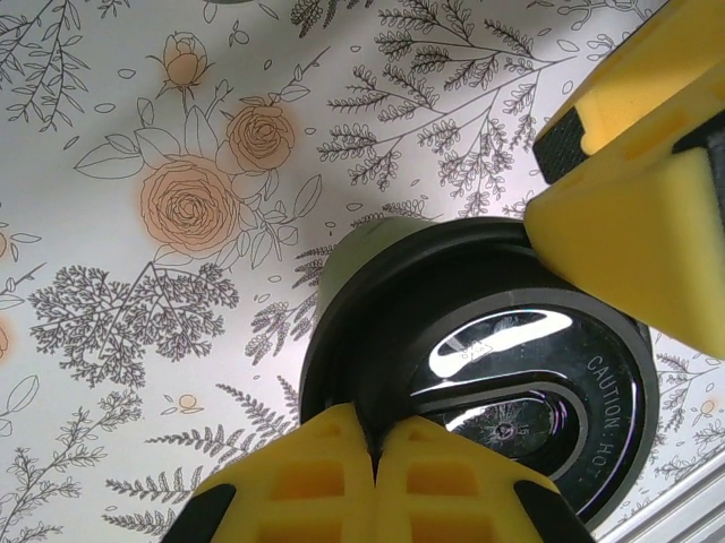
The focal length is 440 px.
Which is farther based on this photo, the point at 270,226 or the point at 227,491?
the point at 270,226

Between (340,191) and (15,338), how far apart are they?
0.496ft

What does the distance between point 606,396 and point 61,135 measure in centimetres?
20.2

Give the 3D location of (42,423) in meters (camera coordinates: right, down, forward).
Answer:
(-0.145, 0.068, 0.196)

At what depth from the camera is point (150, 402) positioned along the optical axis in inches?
7.98

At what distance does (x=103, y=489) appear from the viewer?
21.0 centimetres

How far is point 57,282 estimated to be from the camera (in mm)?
182

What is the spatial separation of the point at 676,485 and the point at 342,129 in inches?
11.92

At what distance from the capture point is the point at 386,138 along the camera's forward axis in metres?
0.191

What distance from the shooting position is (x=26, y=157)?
16.8 centimetres

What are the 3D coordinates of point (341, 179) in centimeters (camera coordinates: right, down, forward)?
(-1.1, -4.0, 19.2)

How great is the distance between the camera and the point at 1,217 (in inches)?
6.77

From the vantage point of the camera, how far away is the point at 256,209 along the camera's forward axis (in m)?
0.189

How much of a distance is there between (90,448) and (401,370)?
192 millimetres

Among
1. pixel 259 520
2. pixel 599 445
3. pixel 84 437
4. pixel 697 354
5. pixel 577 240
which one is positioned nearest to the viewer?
pixel 259 520

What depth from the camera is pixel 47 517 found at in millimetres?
208

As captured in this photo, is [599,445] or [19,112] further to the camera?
[19,112]

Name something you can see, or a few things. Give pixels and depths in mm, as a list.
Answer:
- lid [511, 361]: 92 mm
